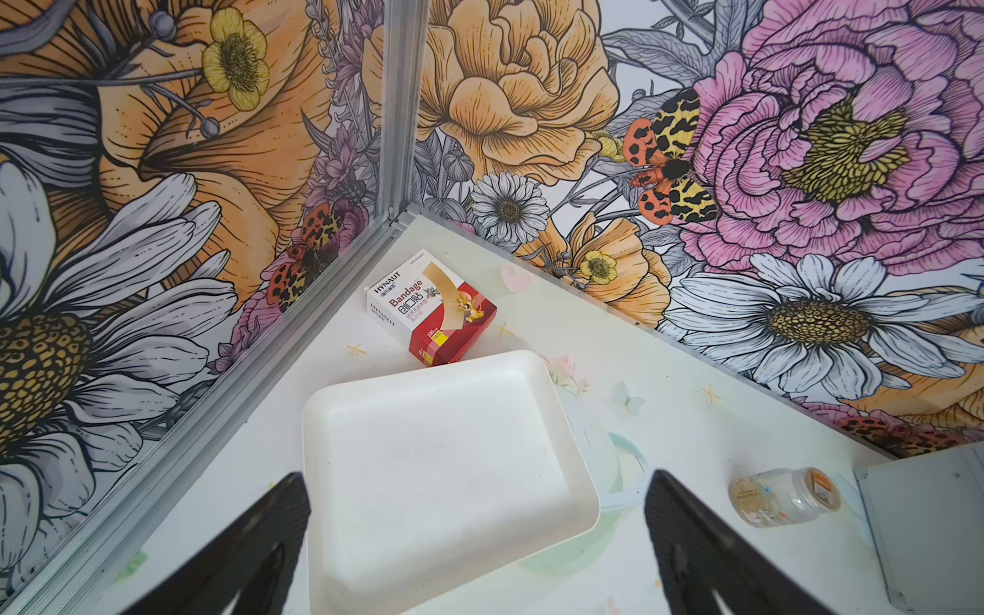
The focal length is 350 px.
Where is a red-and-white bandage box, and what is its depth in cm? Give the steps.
Location: (425, 304)
Opposite edges: (389, 274), (471, 344)
Size in pixels = √((471 − 389)² + (344 − 274)²) = 108 px
Actual size ≈ 13.4 cm
Depth = focal length × actual size / size in pixels = 350 × 13.4 / 108 = 43.4 cm
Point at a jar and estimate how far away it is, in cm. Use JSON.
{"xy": [784, 496], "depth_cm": 37.6}
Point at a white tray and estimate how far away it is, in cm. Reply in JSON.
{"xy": [449, 479], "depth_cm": 36.0}
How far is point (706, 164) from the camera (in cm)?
40.5
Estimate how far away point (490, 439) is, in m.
0.39
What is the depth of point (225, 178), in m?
0.29
